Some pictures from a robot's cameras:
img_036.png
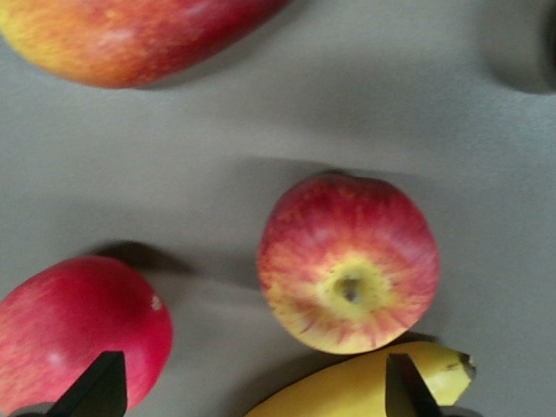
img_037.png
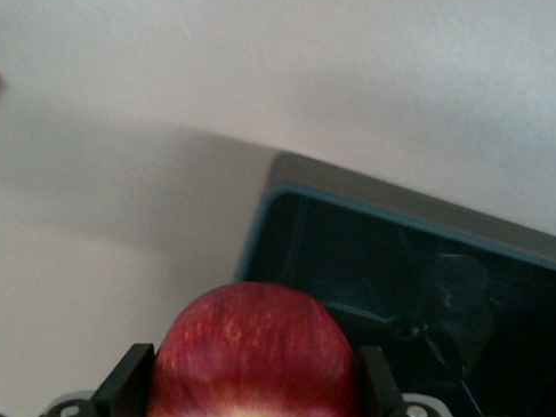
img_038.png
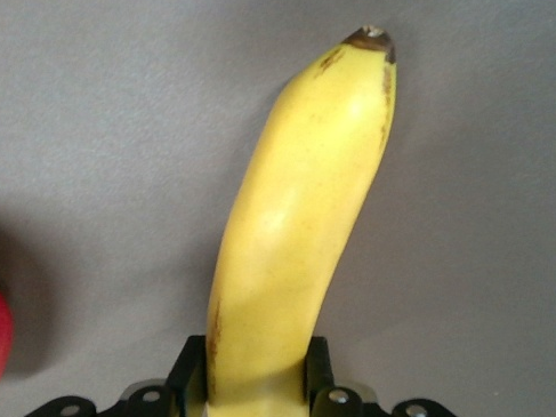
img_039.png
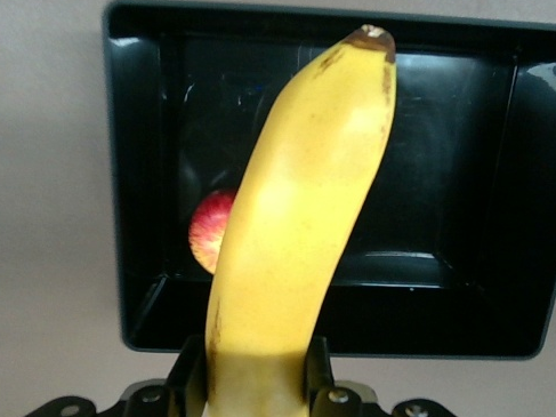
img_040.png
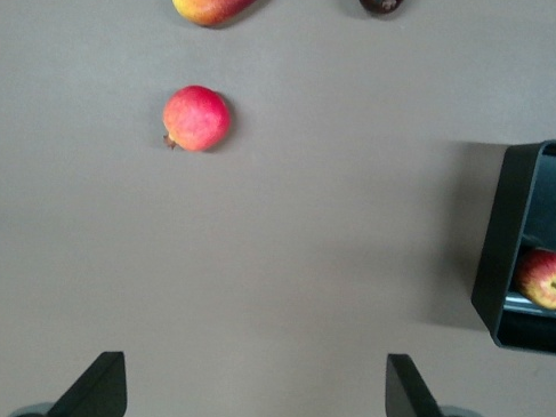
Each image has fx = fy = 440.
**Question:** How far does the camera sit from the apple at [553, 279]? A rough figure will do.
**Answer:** About 52 cm

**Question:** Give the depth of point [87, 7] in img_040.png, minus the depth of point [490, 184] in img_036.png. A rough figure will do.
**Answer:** 35 cm

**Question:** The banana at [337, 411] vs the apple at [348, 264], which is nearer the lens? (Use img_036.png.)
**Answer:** The apple

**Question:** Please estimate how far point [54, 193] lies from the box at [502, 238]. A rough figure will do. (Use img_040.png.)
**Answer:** About 59 cm

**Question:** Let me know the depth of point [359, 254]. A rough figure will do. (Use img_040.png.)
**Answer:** About 60 cm

